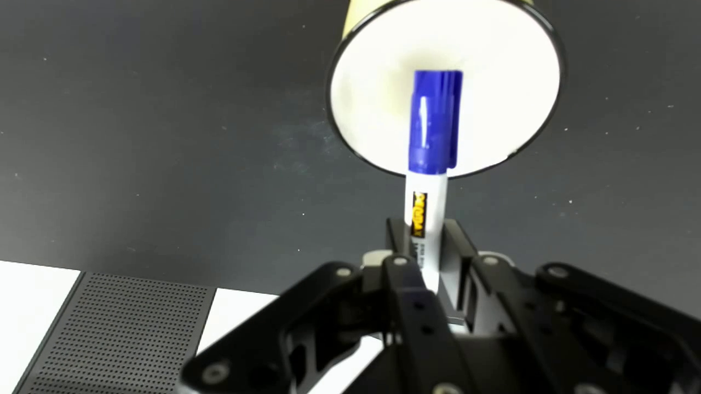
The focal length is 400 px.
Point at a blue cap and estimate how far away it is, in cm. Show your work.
Location: (436, 83)
Edge pixels: (431, 174), (438, 71)
Apparent size = √((438 − 431)² + (174 − 71)²) = 103 px
True size ≈ 3.6 cm
Depth = focal length × true size / apparent size = 400 × 3.6 / 103 = 14.0 cm
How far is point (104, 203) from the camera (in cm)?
40.9
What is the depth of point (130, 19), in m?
0.25
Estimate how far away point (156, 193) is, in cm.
38.9
